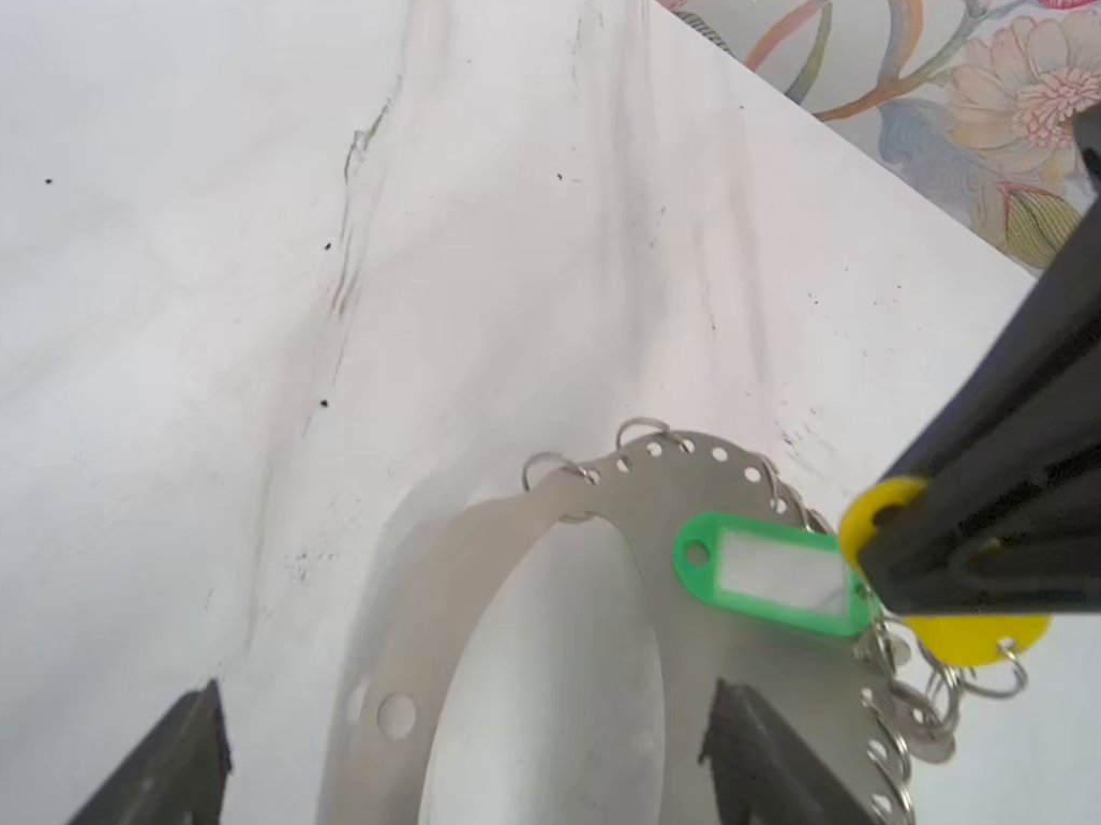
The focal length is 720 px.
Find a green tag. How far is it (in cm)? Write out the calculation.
Pixel: (756, 569)
Endpoints: (763, 619), (787, 526)
Size in pixels = √((787 − 763)² + (619 − 526)²) = 96 px
Actual size ≈ 2.3 cm
Depth = focal length × actual size / size in pixels = 720 × 2.3 / 96 = 17.2 cm
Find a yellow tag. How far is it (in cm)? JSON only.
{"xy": [964, 641], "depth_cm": 13.7}
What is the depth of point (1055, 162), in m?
0.485
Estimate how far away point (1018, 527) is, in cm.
12.6
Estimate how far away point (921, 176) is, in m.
0.531
